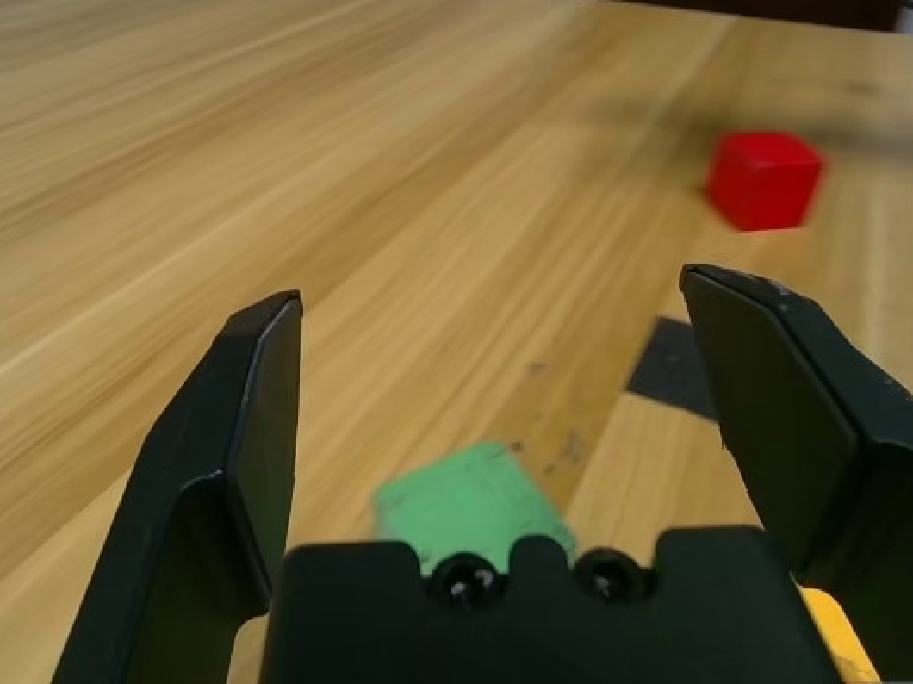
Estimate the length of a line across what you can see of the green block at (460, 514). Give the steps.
True size ~ 5.5 cm
Edges: (376, 535), (544, 494)
Size in the image = sqrt((544 - 376)**2 + (535 - 494)**2) = 173 px
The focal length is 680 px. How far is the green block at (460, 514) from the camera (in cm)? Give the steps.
Distance = focal length * true size / size in the image = 680 * 5.5 / 173 = 21.6 cm
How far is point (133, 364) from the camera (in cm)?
26.1
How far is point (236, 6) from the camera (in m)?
0.718
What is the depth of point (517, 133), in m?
0.459
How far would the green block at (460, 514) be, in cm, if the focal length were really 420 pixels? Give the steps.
Distance = focal length * true size / size in the image = 420 * 5.5 / 173 = 13.4 cm
